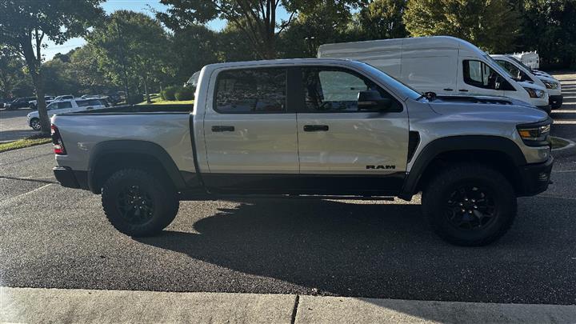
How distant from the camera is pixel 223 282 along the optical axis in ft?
11.9

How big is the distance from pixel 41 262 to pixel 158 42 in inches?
1565

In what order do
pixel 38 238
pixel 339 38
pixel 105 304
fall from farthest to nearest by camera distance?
pixel 339 38, pixel 38 238, pixel 105 304

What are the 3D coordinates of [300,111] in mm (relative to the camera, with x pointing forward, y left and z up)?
(4238, -128, 521)

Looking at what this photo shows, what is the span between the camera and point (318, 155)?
166 inches

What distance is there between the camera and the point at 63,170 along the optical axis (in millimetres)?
4777

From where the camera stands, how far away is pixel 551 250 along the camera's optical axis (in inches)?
154

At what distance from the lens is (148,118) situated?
14.8 feet

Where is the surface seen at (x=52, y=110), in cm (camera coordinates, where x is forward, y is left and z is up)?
(2255, 1295, 281)

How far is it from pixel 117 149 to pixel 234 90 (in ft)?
4.77

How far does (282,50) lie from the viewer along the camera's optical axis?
35.8 meters

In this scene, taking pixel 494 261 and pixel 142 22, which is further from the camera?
pixel 142 22

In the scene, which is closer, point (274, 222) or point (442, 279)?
point (442, 279)

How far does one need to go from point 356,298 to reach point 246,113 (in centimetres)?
217

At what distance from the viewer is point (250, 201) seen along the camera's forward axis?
588 centimetres

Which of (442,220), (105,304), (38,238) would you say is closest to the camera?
(105,304)

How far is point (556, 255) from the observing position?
381cm

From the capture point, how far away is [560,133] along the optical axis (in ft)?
32.6

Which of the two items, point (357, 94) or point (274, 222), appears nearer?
point (357, 94)

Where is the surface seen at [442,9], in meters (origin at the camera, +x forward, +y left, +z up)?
(23.84, -8.99, 8.88)

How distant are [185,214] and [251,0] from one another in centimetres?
1180

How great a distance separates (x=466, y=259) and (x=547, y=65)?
5207 centimetres

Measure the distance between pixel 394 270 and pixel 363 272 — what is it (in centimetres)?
29
